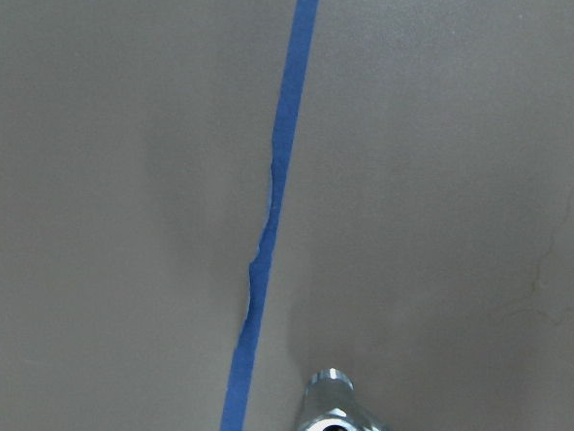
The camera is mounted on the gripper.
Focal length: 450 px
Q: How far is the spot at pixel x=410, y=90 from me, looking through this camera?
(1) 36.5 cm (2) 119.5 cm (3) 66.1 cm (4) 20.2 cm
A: 4
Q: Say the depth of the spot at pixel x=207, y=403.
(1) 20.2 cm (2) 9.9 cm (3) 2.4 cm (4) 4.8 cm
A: 1
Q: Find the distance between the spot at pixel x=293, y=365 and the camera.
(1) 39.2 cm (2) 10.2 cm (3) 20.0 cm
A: 3
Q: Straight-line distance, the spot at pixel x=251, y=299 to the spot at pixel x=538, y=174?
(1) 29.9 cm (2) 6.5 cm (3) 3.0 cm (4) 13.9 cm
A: 4
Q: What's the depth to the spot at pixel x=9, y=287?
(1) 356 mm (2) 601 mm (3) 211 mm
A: 3
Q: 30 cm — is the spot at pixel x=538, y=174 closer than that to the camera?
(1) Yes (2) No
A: 1
